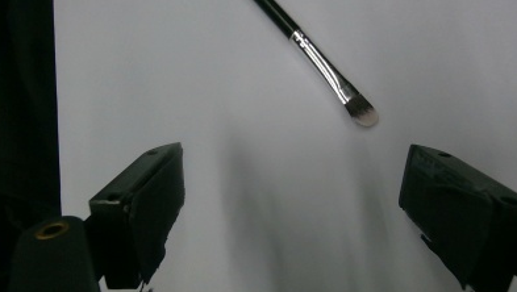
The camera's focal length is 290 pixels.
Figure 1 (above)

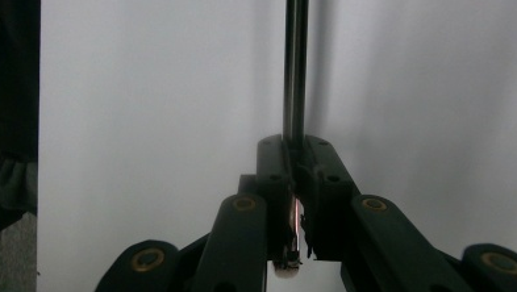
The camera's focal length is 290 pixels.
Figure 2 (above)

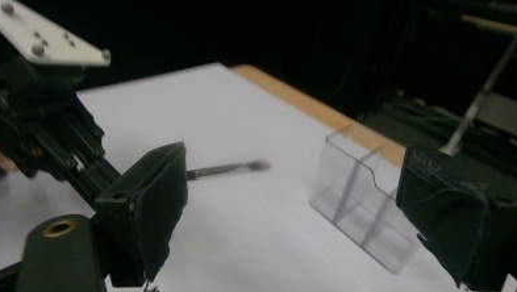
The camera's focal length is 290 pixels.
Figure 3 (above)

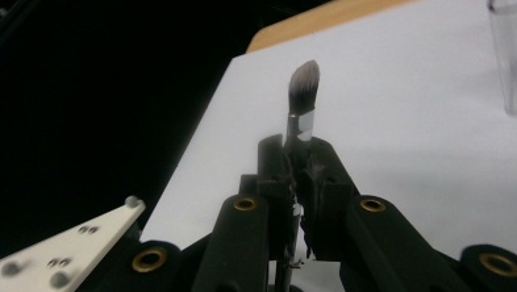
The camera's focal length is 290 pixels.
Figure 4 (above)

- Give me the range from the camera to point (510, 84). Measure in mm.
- 195 millimeters
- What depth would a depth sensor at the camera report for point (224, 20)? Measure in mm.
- 1308 millimeters
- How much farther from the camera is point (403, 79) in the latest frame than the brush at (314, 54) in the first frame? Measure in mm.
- 159 millimeters
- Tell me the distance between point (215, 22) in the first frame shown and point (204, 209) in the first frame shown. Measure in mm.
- 94 millimeters
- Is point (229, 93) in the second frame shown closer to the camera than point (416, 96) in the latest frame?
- yes
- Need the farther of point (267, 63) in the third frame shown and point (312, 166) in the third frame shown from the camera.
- point (267, 63) in the third frame shown
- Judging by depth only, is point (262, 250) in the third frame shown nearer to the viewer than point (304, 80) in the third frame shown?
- yes
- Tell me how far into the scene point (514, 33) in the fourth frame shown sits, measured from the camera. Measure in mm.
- 157 millimeters
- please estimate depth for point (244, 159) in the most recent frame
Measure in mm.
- 394 millimeters
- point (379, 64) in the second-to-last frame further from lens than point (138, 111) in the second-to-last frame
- yes
